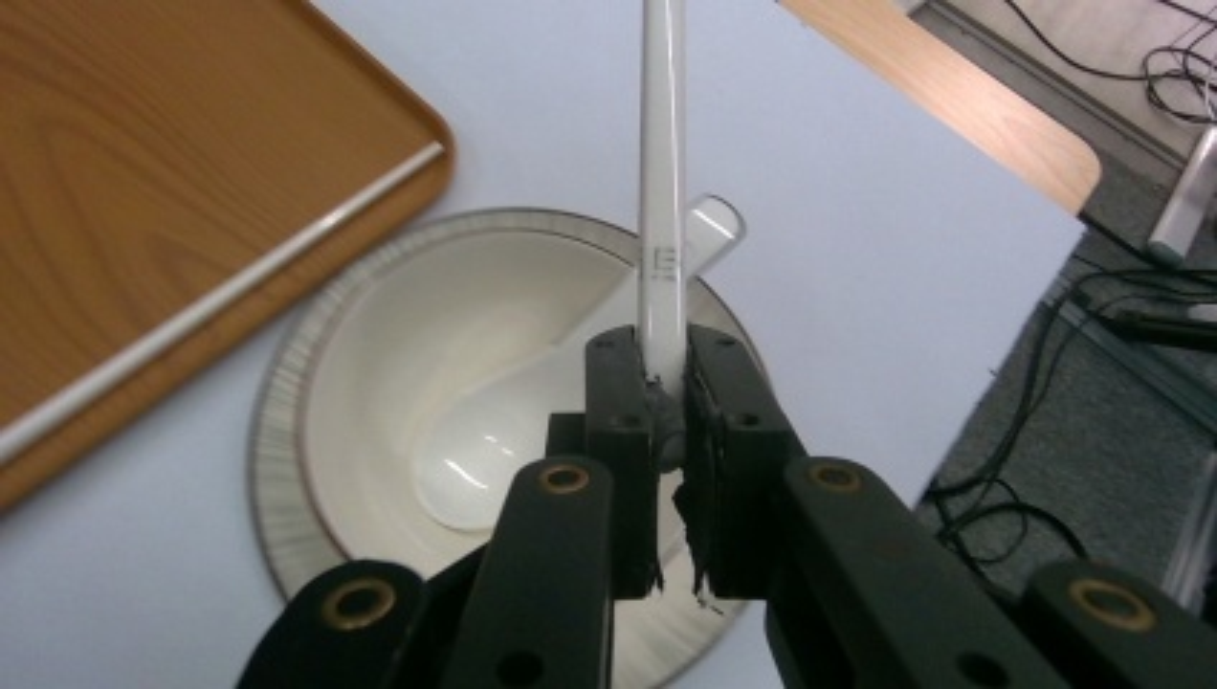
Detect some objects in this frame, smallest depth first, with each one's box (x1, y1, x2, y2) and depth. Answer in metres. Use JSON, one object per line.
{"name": "white spoon", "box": [413, 195, 743, 531], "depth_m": 0.224}
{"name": "white bowl", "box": [253, 210, 735, 686], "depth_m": 0.228}
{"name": "brown wooden tray", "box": [0, 0, 454, 511], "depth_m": 0.262}
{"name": "black cable", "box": [927, 270, 1217, 497], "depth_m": 1.092}

